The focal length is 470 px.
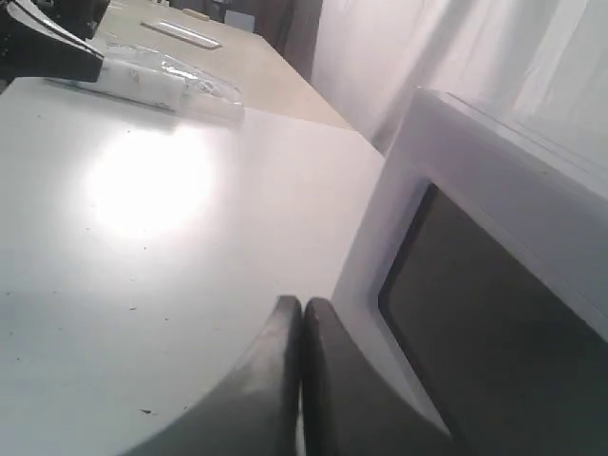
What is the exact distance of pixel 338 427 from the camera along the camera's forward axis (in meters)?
0.07

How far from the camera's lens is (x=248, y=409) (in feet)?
0.23

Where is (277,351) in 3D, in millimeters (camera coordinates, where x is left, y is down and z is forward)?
(5, 27, 88)

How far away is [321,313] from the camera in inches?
4.26

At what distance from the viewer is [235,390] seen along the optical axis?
0.07 m

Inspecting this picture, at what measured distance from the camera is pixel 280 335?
9.4cm

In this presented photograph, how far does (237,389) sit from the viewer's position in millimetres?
75

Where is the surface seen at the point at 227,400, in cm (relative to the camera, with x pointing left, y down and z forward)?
(1.1, 2.9, 7.2)

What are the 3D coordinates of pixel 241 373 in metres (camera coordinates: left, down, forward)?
(0.010, 0.028, 0.080)

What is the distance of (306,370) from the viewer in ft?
0.32

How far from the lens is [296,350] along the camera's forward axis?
0.302 ft

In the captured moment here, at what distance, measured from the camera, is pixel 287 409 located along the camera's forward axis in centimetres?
7.1
